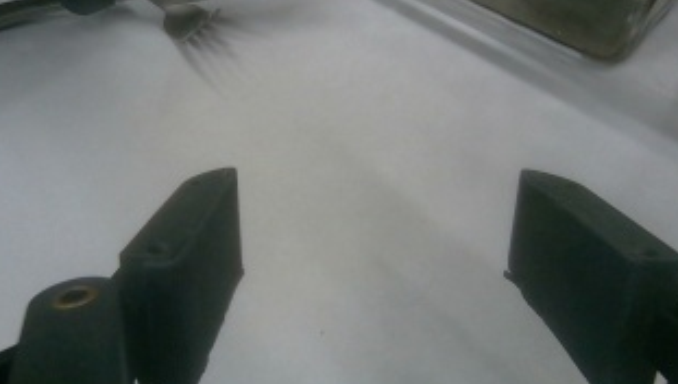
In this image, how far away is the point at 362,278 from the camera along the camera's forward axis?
16.8 cm

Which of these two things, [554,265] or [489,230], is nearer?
[554,265]

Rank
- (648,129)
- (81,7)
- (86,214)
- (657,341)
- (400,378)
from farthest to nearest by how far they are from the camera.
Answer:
(81,7) > (86,214) > (648,129) > (400,378) > (657,341)

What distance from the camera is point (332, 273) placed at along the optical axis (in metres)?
0.17

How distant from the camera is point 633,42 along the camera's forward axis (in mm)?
179

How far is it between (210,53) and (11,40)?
13.4 cm

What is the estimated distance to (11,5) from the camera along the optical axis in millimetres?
268

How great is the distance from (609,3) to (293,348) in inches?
6.44

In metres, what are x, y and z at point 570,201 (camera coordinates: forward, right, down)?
(0.085, 0.041, 0.002)

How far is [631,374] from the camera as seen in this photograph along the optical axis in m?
0.07

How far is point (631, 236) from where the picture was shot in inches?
2.91

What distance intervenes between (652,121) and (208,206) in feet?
0.55

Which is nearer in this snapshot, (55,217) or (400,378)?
(400,378)

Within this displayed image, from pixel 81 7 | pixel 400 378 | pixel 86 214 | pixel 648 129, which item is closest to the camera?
pixel 400 378

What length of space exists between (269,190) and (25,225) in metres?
0.11

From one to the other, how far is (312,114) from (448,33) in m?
0.07

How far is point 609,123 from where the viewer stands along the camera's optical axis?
0.581 feet

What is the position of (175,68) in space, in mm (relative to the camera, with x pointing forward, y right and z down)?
(233, -82, -62)

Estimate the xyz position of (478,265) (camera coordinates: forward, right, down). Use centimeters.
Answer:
(16.3, 4.7, 2.5)

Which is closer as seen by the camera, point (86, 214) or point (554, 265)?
point (554, 265)

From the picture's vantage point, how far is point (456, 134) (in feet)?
0.61

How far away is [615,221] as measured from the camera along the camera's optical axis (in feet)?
0.26

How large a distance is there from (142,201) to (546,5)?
0.601 feet
